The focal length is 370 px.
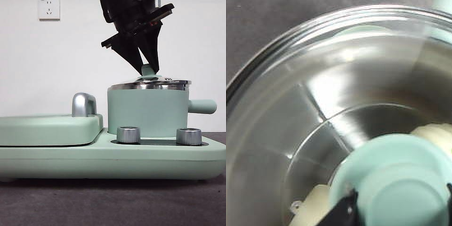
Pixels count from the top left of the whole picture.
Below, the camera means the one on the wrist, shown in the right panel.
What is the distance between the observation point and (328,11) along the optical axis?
0.316m

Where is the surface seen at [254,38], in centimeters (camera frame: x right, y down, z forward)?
(-6.6, -6.0, 31.5)

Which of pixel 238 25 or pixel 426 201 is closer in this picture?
pixel 426 201

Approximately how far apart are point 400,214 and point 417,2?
0.246m

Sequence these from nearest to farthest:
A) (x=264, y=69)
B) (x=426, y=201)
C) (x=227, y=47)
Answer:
(x=426, y=201) → (x=264, y=69) → (x=227, y=47)

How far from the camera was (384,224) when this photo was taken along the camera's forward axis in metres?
0.105

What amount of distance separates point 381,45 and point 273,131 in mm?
59

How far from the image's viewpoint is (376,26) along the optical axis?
0.162m

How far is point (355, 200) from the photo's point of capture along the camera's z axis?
4.46 inches

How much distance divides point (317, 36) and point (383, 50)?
0.029 m

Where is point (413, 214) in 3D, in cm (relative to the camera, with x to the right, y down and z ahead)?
(2.1, 2.9, 10.5)

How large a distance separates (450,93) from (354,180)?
0.076m

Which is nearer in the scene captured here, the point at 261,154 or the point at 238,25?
the point at 261,154

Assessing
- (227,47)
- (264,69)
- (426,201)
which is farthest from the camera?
(227,47)

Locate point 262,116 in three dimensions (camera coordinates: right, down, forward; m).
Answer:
(-0.031, 0.001, 0.161)

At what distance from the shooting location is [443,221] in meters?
0.104

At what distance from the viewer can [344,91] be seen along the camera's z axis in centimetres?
17.2

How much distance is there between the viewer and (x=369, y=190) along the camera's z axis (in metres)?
0.108

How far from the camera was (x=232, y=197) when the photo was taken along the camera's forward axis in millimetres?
160

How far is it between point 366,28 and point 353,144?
5.3cm

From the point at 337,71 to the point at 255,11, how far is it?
177mm

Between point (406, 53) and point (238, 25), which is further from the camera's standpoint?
point (238, 25)

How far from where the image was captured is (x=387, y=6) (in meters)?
0.161
